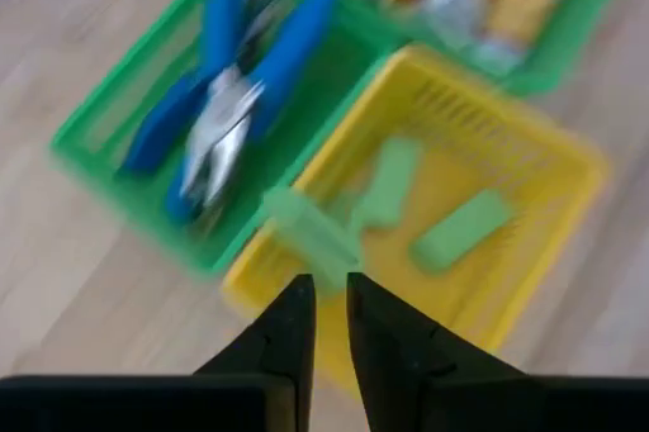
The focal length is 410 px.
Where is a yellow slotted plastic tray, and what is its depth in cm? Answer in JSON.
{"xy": [496, 147], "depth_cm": 21.6}
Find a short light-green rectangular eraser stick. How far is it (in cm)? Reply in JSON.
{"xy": [482, 216], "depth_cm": 22.6}
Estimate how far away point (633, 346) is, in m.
0.223
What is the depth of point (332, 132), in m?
0.200
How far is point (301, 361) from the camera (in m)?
0.066
